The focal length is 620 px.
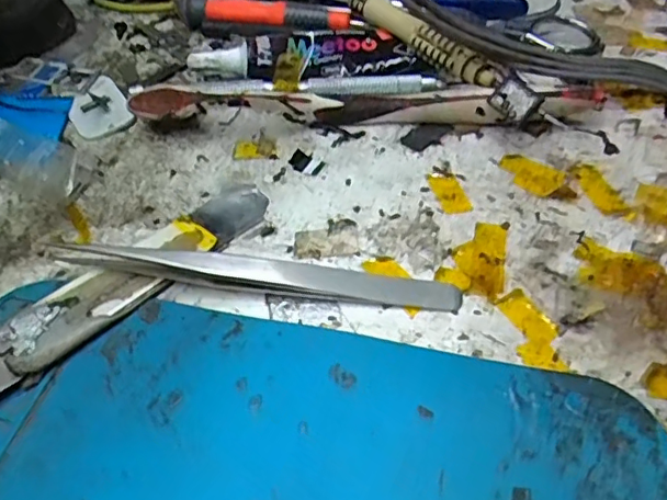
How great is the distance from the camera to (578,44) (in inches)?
10.85

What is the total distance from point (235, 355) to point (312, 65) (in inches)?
5.73

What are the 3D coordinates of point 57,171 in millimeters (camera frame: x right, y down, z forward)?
(-105, -30, 238)

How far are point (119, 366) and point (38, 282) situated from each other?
4.8 cm

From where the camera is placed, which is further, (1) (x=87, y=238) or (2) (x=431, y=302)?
(1) (x=87, y=238)

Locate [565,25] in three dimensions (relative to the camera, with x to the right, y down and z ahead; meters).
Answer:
(0.103, -0.100, 0.278)

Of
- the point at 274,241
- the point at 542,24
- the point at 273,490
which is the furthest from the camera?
the point at 542,24

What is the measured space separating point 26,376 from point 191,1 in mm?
199

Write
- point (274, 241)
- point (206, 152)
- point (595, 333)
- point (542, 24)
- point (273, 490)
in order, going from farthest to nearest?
point (542, 24) → point (206, 152) → point (274, 241) → point (595, 333) → point (273, 490)

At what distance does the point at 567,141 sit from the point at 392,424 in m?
0.14

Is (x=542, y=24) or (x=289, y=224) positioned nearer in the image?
(x=289, y=224)

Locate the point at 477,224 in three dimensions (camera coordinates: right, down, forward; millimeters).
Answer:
(49, -9, 211)

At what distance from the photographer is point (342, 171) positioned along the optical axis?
23.3 centimetres

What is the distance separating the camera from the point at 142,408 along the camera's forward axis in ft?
0.56

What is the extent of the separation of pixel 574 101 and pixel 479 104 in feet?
0.11

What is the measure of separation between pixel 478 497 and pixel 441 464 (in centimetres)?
1.1

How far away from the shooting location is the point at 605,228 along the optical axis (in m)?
0.21

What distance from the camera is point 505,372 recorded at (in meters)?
0.17

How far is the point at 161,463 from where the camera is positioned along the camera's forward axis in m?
0.16

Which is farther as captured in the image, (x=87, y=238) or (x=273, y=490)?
(x=87, y=238)

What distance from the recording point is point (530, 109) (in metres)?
0.22

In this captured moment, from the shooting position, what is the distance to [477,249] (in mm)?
204

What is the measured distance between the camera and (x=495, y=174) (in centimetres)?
22.8
